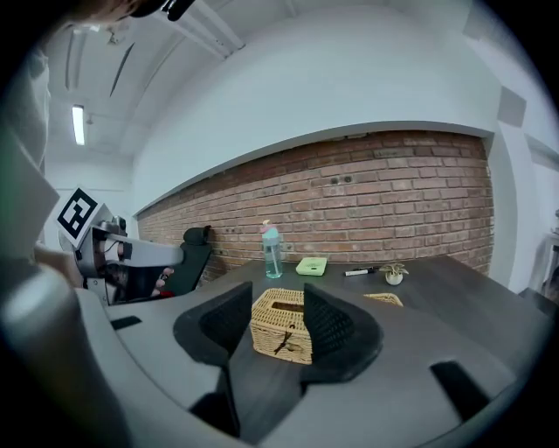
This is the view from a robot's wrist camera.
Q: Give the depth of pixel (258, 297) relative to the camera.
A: approx. 443 millimetres
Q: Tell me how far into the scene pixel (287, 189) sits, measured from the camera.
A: approx. 772 millimetres
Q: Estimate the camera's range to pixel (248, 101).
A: approx. 690 millimetres
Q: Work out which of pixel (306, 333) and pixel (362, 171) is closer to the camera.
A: pixel (306, 333)
